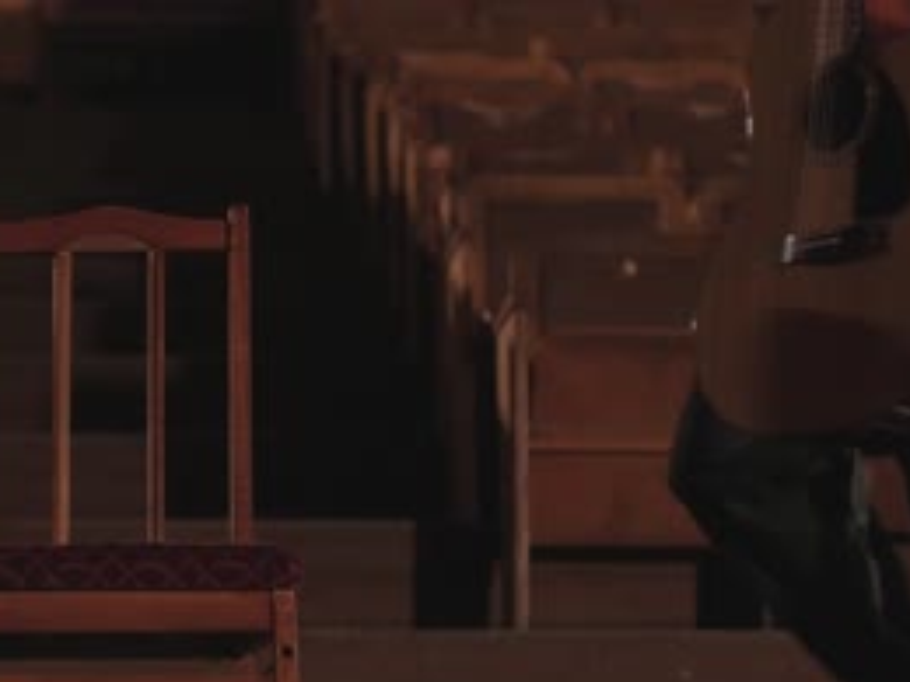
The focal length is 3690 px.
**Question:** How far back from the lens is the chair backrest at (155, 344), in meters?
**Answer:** About 4.776 meters

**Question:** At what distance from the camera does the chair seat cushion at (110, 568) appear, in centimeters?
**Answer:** About 428.5 centimeters

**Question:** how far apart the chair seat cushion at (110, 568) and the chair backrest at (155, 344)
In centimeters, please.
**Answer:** About 56.6 centimeters

